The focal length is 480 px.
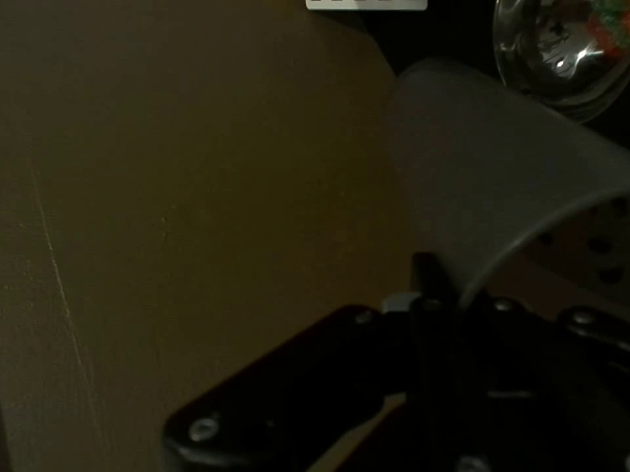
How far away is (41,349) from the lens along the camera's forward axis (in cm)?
41.5

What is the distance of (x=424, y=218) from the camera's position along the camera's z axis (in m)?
0.17

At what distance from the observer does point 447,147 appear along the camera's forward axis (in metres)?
0.17

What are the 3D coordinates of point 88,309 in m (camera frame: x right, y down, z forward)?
(-0.197, 0.064, 0.436)

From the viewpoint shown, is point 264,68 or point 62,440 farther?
point 264,68

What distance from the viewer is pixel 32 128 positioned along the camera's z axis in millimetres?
493

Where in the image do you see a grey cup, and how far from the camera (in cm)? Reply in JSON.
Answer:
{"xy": [518, 151], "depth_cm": 14.5}

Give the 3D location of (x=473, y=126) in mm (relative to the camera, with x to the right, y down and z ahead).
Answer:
(57, -39, 169)

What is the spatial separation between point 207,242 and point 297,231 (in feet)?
0.30

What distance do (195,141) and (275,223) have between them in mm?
126

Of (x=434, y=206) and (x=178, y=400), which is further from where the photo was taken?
(x=178, y=400)

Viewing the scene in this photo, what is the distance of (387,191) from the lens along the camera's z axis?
1.805 feet

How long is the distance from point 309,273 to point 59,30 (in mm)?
378

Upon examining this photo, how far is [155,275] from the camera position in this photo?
0.46m

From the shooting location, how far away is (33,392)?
0.40 metres

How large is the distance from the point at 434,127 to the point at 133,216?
369 millimetres

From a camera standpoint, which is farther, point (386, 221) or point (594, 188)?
point (386, 221)

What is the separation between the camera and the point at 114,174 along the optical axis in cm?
49.5
